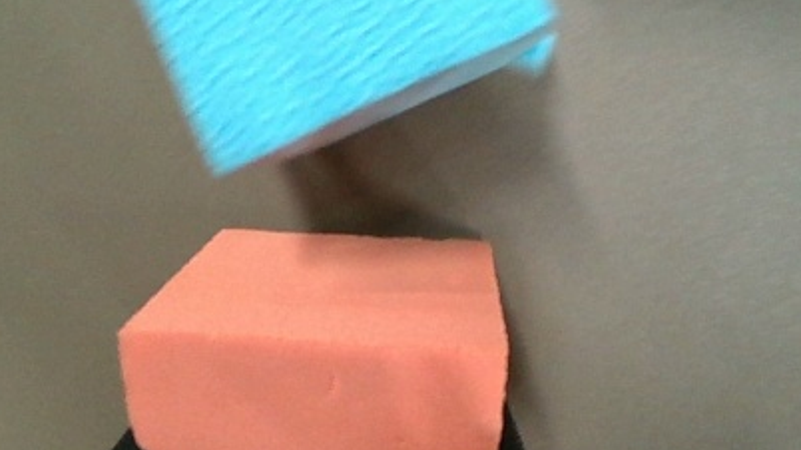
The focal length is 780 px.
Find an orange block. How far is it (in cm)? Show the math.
Pixel: (317, 375)
Edges: (134, 432), (499, 432)
Size in pixels = 499 - 134 = 365 px
Actual size ≈ 5.8 cm
Distance from the camera = focal length * actual size / size in pixels = 780 * 5.8 / 365 = 12.4 cm
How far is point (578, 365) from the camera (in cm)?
17.7
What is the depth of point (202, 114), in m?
0.126
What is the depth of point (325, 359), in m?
0.117
